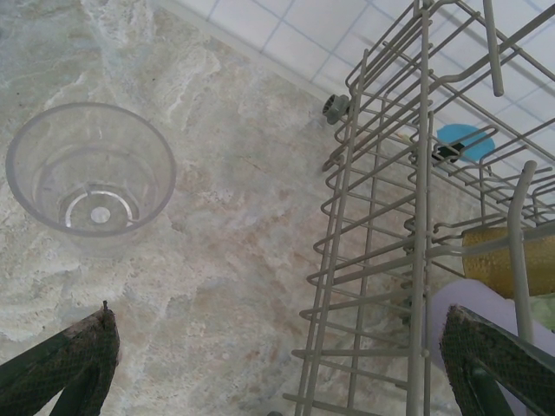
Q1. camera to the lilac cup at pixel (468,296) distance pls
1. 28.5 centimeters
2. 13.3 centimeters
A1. 1

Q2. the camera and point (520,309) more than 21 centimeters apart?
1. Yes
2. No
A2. 2

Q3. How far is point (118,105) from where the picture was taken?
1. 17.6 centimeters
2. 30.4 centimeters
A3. 2

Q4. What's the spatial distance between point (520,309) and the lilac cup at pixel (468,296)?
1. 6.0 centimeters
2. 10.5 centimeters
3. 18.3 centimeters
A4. 3

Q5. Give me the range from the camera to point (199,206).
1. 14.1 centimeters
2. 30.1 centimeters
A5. 2

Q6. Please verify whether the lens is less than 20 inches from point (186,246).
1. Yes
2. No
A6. 1

